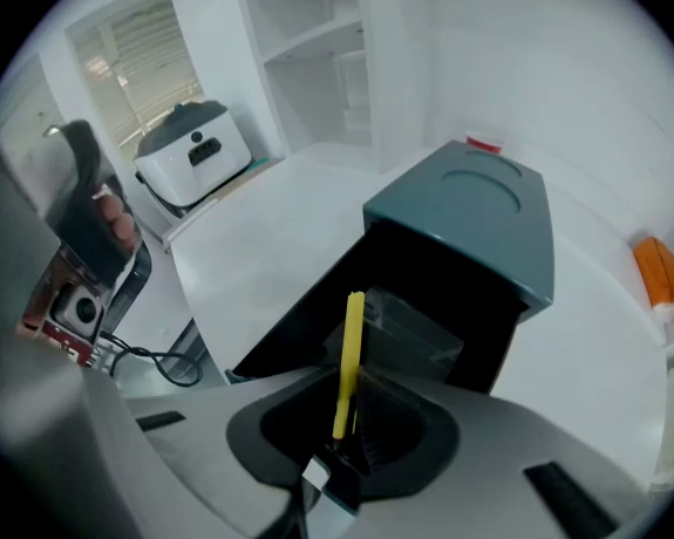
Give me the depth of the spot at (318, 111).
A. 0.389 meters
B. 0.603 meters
A. 0.389 meters
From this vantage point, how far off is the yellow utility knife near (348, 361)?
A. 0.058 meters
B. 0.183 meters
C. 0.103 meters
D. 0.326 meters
C. 0.103 meters
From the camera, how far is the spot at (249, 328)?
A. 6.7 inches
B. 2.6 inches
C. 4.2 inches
A. 6.7 inches
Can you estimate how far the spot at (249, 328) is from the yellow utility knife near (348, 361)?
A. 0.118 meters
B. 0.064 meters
A. 0.118 meters
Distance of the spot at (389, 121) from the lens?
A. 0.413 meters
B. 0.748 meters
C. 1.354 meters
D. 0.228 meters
D. 0.228 meters
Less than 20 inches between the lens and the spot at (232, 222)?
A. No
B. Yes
B. Yes
